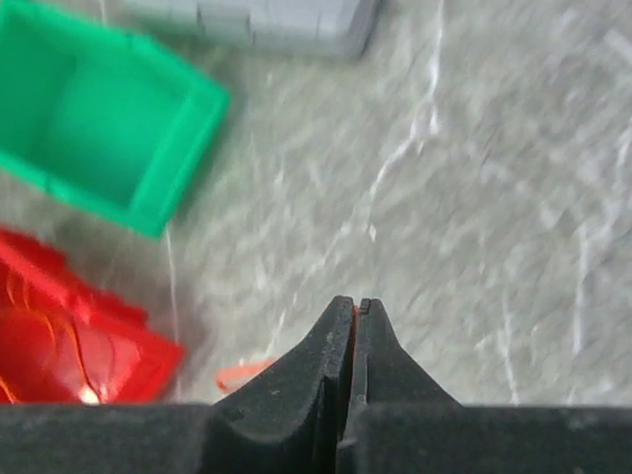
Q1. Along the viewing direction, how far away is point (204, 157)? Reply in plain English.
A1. It's about 45.2 cm away.

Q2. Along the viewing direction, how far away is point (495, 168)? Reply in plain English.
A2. It's about 38.3 cm away.

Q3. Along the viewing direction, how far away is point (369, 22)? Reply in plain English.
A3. It's about 41.9 cm away.

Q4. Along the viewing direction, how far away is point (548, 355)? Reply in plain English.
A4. It's about 34.3 cm away.

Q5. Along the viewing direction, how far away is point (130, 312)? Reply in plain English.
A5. It's about 40.7 cm away.

